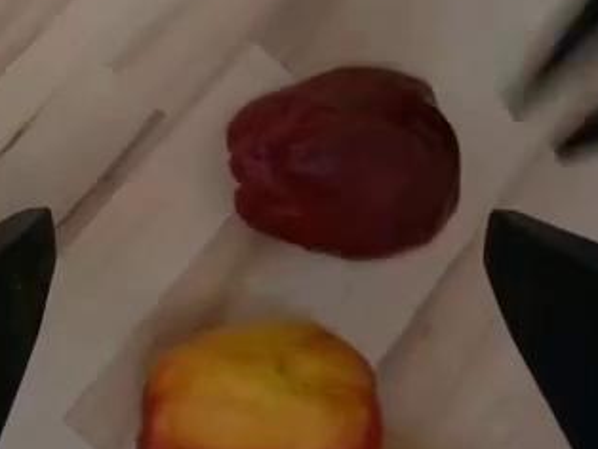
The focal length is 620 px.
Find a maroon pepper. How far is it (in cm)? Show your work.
Pixel: (343, 158)
Edges: (235, 180), (457, 150)
Apparent size = √((457 − 235)² + (180 − 150)²) = 224 px
Actual size ≈ 8.1 cm
Depth = focal length × actual size / apparent size = 620 × 8.1 / 224 = 22.4 cm
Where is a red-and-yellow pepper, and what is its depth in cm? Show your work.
Pixel: (259, 396)
Edges: (145, 395), (378, 395)
Apparent size = 378 − 145 = 233 px
Actual size ≈ 8.1 cm
Depth = focal length × actual size / apparent size = 620 × 8.1 / 233 = 21.6 cm
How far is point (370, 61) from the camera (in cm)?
28.3
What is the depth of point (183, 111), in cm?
27.0
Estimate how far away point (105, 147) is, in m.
0.264
